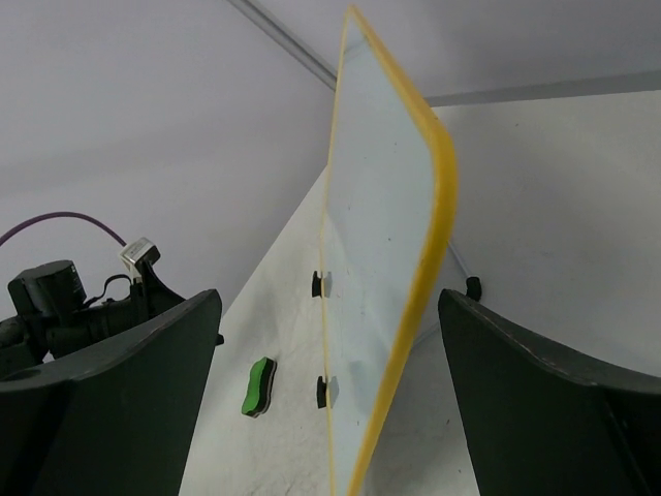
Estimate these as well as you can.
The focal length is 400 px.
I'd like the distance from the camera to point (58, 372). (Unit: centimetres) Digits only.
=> 7.3
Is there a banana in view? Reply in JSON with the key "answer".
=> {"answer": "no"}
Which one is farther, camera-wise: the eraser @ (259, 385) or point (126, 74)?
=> point (126, 74)
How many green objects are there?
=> There is one green object.
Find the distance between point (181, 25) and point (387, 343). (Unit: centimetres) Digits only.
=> 76.5
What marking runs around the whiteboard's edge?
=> A yellow border runs around its edge.
